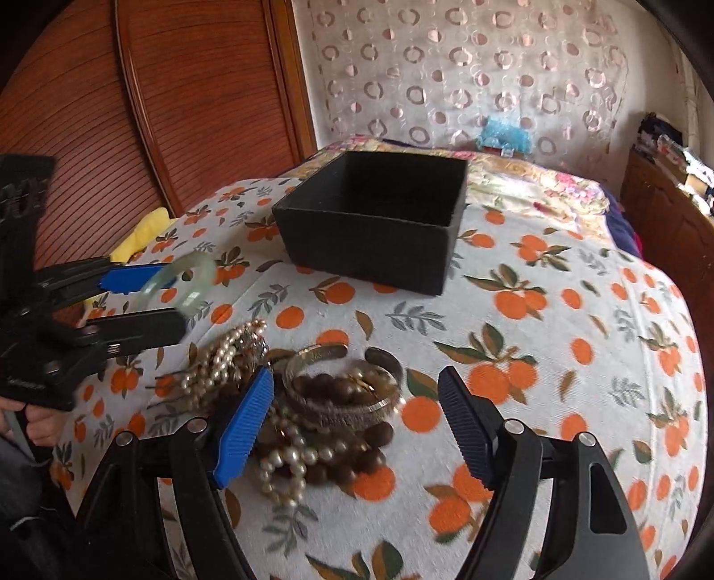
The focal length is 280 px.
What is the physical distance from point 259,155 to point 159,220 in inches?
26.11

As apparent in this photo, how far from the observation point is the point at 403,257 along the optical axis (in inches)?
6.73

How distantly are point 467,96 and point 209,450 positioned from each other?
2086 millimetres

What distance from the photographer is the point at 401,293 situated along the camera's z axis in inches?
7.52

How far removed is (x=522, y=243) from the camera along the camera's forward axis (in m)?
0.212

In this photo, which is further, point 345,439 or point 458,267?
point 458,267

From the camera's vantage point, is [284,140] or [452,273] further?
[284,140]

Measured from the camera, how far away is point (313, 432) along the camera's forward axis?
0.397 feet

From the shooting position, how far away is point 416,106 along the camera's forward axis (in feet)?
5.145

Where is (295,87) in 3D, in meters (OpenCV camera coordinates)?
(-0.465, -1.649, 1.611)

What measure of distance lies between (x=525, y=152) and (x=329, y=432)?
6.357 ft

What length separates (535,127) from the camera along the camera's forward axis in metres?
1.270

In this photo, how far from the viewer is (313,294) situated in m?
0.202

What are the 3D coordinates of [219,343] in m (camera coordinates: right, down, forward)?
(-0.094, 0.030, 0.172)

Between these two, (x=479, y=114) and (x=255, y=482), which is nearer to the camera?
(x=255, y=482)

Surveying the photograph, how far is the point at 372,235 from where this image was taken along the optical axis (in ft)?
0.552

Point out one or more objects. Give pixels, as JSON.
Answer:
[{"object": "reddish wooden slatted panel", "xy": [134, 112]}, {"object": "gold cuff bracelet", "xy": [352, 392]}, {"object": "bangle", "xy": [187, 282]}]

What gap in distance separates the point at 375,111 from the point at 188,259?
6.931 feet
